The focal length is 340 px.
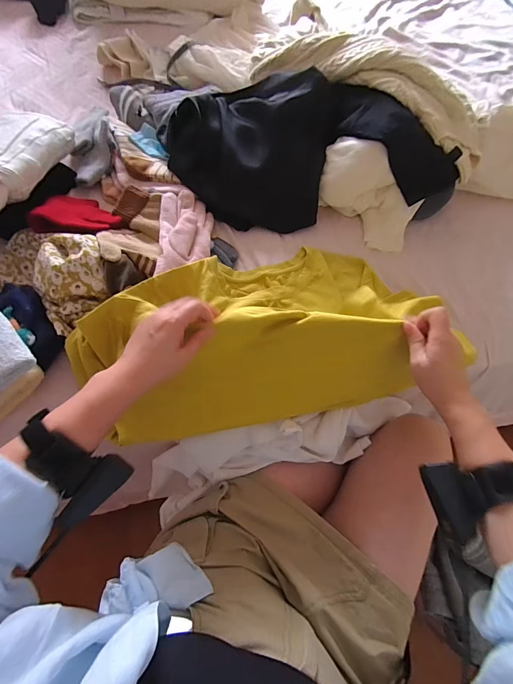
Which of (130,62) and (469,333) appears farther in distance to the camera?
(130,62)

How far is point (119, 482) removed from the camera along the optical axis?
1.105ft

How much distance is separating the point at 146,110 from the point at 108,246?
1.254 feet

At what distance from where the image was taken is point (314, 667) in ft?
1.07

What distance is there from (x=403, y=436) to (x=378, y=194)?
16.21 inches

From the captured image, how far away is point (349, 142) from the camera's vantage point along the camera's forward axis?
572 mm

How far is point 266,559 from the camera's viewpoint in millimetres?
420

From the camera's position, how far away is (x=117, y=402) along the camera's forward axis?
0.33 metres

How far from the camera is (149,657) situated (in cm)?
18.1

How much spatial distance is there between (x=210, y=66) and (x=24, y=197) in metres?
0.52

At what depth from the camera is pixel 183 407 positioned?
0.47m

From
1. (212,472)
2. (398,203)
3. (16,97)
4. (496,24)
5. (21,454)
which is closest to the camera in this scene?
(21,454)

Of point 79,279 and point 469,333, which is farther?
point 469,333

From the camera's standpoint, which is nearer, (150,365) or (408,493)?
(150,365)

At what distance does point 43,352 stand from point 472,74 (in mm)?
1175

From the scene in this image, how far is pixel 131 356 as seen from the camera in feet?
1.13

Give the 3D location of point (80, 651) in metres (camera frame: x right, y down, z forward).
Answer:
(-0.109, 0.193, 0.211)

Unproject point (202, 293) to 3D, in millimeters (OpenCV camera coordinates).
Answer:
(-79, -70, 496)

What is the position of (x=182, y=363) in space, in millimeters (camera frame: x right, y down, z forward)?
(-79, 23, 365)

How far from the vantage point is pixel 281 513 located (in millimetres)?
473

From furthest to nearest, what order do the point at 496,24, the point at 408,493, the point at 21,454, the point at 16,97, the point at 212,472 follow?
the point at 496,24
the point at 16,97
the point at 212,472
the point at 408,493
the point at 21,454

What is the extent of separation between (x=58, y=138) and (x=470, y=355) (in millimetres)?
752

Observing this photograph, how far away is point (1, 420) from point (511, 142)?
0.95 meters
